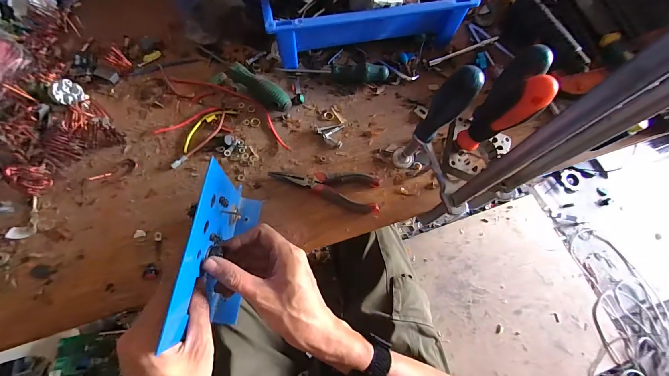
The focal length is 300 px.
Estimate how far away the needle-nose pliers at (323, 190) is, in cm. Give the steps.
Edge pixels: (268, 175), (377, 178)
Real span across the view ≈ 15.1 cm
Apparent span = √((377 - 268)² + (178 - 175)²) = 109 px
Distance = focal length × real span / apparent span = 300 × 15.1 / 109 = 41.6 cm
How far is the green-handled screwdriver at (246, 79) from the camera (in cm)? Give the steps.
Edge pixels: (199, 46), (282, 112)
Real span across the view ≈ 16.2 cm
Apparent span = √((282 - 199)² + (112 - 46)²) = 106 px
Distance = focal length × real span / apparent span = 300 × 16.2 / 106 = 45.8 cm
